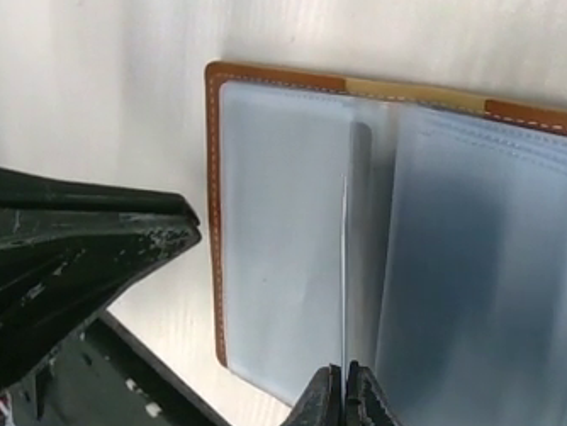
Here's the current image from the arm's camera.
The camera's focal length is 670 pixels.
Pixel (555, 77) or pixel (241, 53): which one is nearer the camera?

Pixel (555, 77)

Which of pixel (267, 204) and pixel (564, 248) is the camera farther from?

Pixel (267, 204)

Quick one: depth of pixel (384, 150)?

158 mm

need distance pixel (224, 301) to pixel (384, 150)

83 mm

